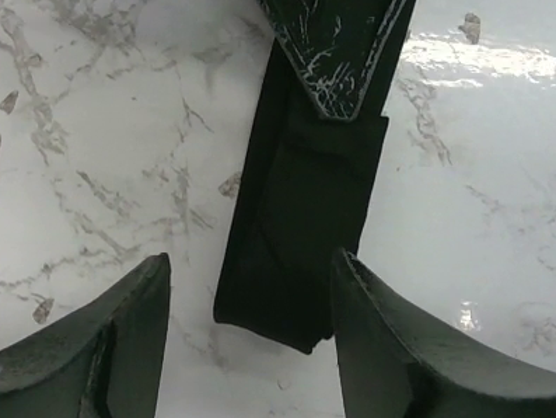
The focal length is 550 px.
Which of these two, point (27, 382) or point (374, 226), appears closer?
point (27, 382)

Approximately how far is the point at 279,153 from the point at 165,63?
56 mm

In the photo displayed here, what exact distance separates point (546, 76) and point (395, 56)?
0.056m

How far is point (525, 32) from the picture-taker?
0.659 feet

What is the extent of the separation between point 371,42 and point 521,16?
0.069 meters

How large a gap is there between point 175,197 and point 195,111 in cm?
3.2

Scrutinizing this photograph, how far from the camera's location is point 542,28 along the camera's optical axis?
0.201m

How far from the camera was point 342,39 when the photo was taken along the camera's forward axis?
0.170 meters

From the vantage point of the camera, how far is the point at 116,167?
0.665 feet

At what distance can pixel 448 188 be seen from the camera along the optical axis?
202 millimetres

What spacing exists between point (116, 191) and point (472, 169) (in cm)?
13.1

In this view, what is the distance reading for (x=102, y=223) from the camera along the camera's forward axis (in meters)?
0.203

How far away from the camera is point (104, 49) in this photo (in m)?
0.202

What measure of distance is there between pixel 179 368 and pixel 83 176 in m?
0.080

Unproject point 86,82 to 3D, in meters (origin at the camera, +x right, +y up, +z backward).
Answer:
(-0.072, 0.048, -0.202)

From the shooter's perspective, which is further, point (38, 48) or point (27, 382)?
point (38, 48)

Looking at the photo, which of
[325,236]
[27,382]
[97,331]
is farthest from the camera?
[325,236]

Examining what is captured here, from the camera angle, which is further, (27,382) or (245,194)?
(245,194)

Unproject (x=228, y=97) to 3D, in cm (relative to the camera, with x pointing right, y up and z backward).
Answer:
(-1.8, 4.1, -20.2)

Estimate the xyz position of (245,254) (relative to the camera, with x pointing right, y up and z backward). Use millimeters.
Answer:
(-11, -15, -187)

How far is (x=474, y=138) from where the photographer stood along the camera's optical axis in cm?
20.2

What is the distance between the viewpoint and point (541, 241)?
0.202 metres

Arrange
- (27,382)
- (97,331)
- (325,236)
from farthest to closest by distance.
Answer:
(325,236) → (97,331) → (27,382)
